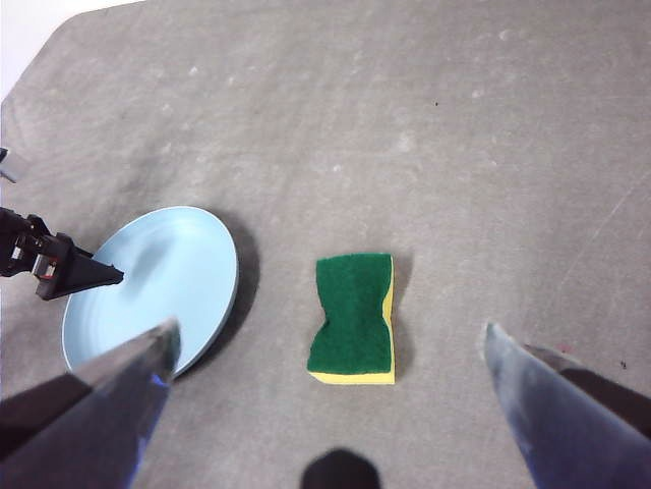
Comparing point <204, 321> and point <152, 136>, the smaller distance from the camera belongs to point <204, 321>.
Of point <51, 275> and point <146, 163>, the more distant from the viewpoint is point <146, 163>.
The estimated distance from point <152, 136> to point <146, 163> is 5 cm.
